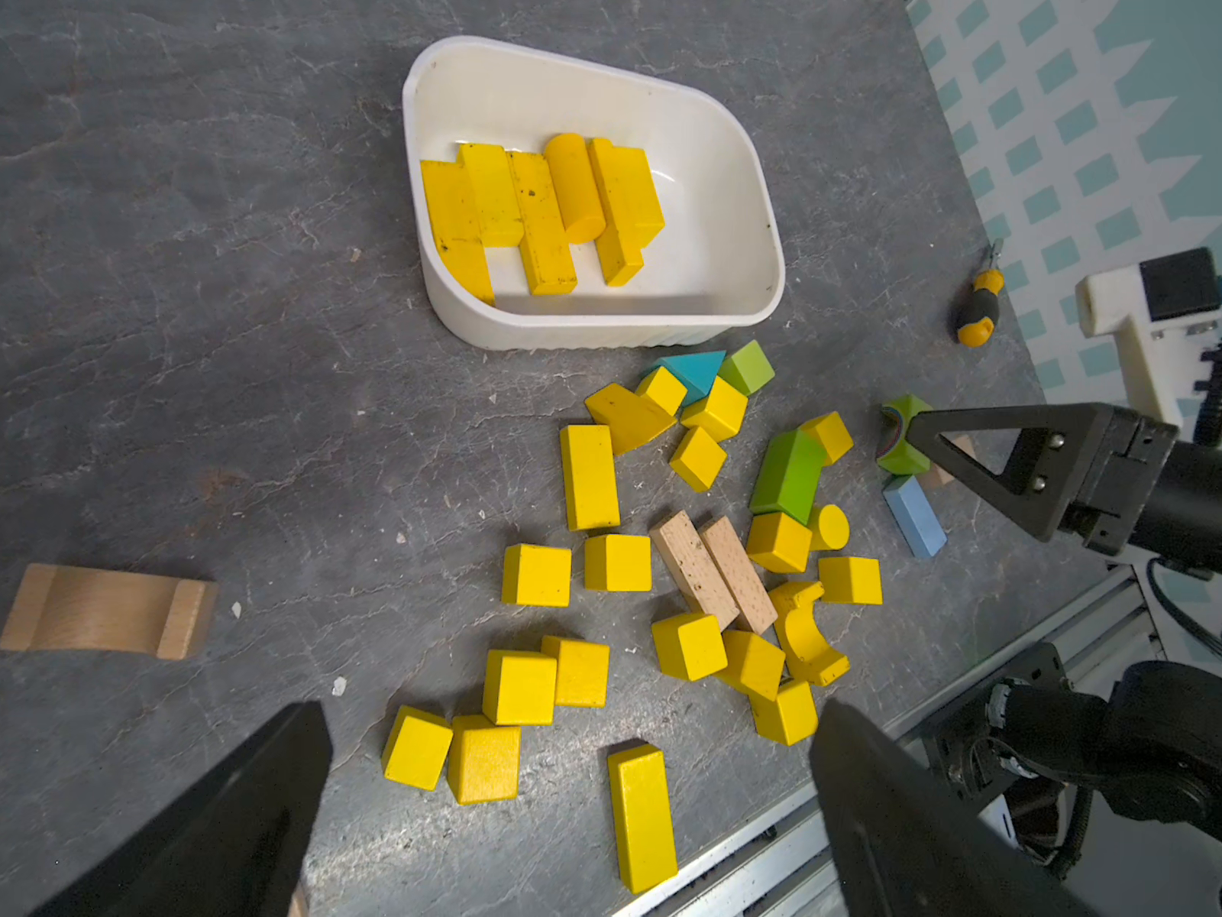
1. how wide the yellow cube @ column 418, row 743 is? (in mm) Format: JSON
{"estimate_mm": 28}
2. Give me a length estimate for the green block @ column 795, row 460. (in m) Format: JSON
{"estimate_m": 0.061}
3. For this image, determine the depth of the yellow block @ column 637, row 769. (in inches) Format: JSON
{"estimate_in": 11.3}
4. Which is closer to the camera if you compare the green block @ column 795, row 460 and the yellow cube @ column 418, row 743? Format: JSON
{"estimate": "yellow cube"}
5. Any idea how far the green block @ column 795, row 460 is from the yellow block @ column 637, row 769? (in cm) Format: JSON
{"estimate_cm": 21.8}
